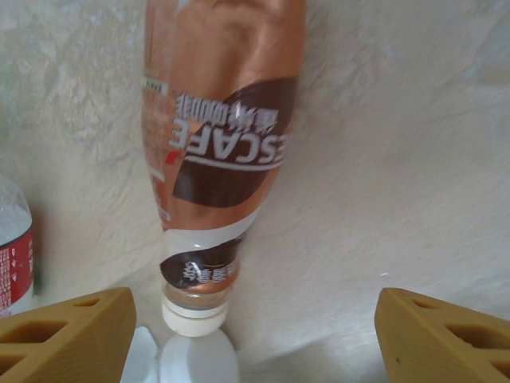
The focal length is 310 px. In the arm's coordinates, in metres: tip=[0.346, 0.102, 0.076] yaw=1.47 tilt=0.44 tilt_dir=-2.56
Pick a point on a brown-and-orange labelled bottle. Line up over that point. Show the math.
Brown-and-orange labelled bottle: pixel (224, 59)
Going straight down, the gripper lands at: (293, 242)
Gap right in the image ≈ -0.010 m
Gap up in the image ≈ 0.071 m
Image right, in the arm's axes = (cos(yaw), sin(yaw)) = (cos(1.47), sin(1.47)) = (0.101, 0.995)
Image up, in the arm's axes = (-sin(yaw), cos(yaw)) = (-0.995, 0.101)
Move = gap right · image right + gap up · image up = -0.010 · (0.101, 0.995) + 0.071 · (-0.995, 0.101) = (-0.072, -0.003) m
New position = tip + move = (0.346, 0.102) + (-0.072, -0.003) = (0.274, 0.099) m
Length of the move = √((-0.072)² + (-0.003)²) = 0.072 m
Already lined up (within 0.02 m)? 0.072 ≥ 0.02, so no
